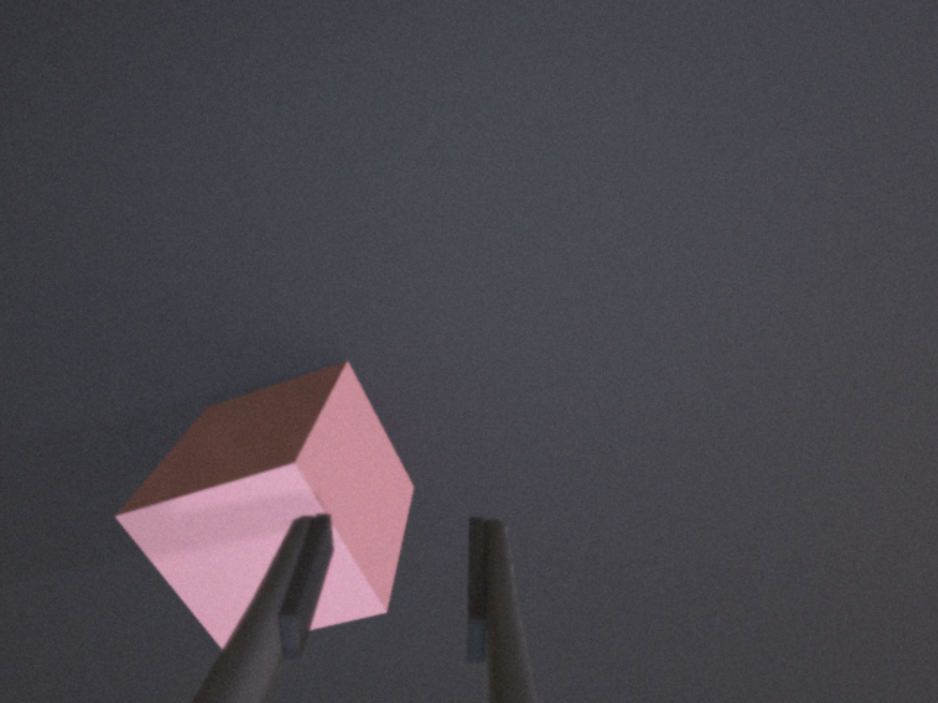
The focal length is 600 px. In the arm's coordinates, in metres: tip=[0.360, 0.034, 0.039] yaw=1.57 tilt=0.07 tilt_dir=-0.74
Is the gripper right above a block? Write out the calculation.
Block: at (270, 482)
Spot straight below the gripper: (438, 363)
Error right in the picture: about -0.026 m
Error up in the picture: about -0.005 m
Picture right, in the arm's axes = (cos(yaw), sin(yaw)) = (cos(1.57), sin(1.57)) = (0.001, 1.000)
Picture up, in the arm's axes = (-sin(yaw), cos(yaw)) = (-1.000, 0.001)
Move = error right * picture right + error up * picture up = -0.026 * (0.001, 1.000) + (-0.005) * (-1.000, 0.001) = (0.005, -0.026) m
Goal = tip + move = (0.360, 0.034) + (0.005, -0.026) = (0.365, 0.008) m
Distance to move = sqrt(0.005^2 + (-0.026)^2) = 0.026 m
Lined up (within 0.02 m)? 0.026 >= 0.02, so no
